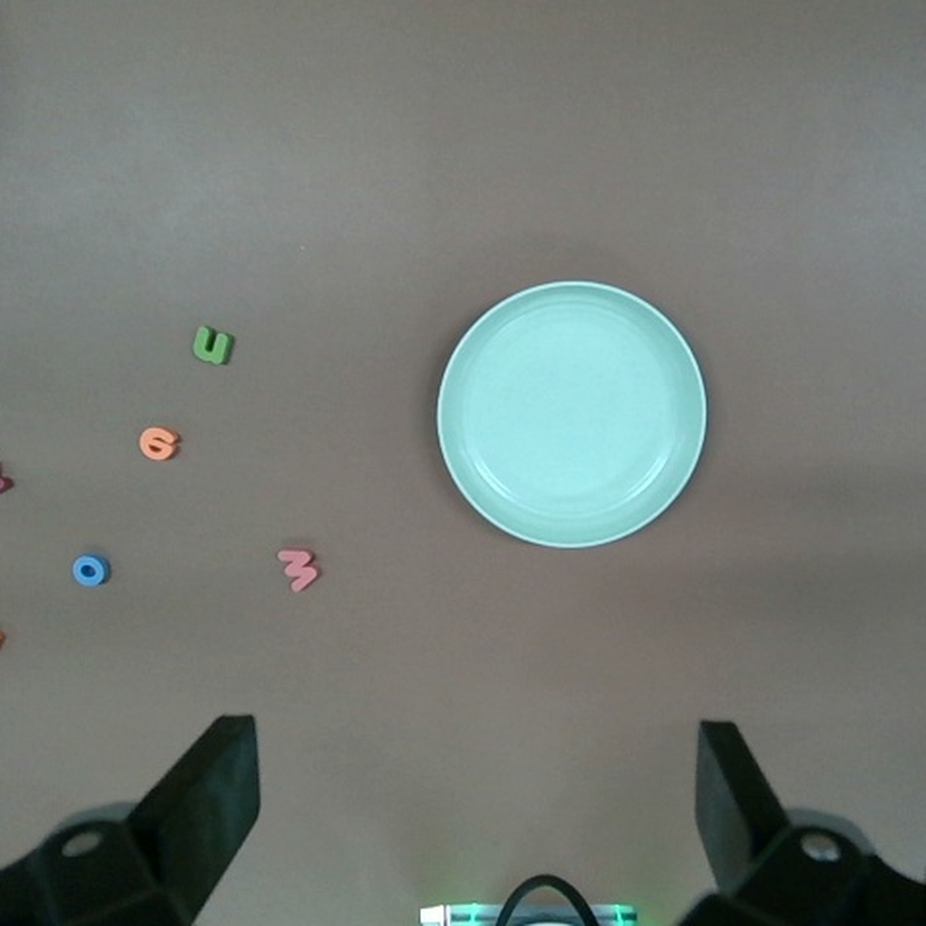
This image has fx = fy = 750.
Q: How far off is the plate at [573, 386] from whoever took this picture?
A: 567 mm
Q: Please work out how wide the plate at [573, 386] is.
A: 197 mm
